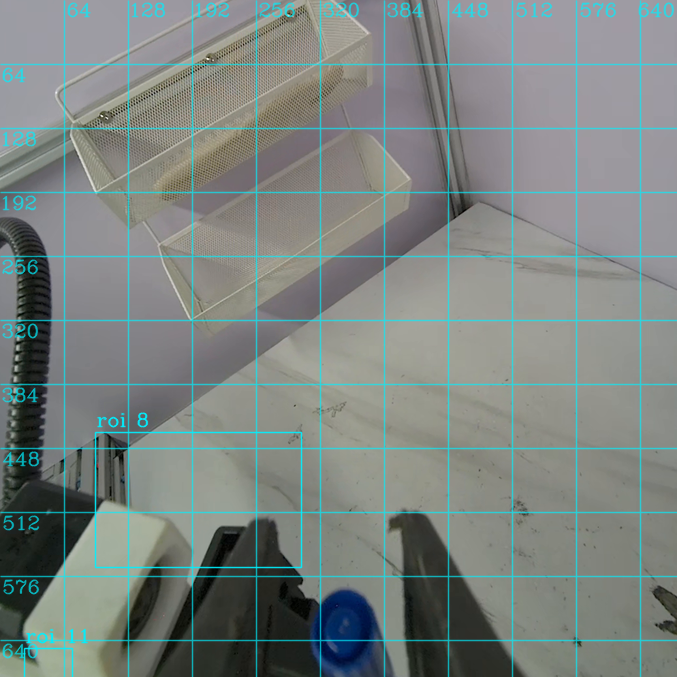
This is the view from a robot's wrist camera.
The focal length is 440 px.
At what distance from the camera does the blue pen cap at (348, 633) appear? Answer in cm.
8.2 cm
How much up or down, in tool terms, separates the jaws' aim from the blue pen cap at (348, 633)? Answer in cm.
down 0.3 cm
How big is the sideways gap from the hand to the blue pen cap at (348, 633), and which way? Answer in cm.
right 0.4 cm
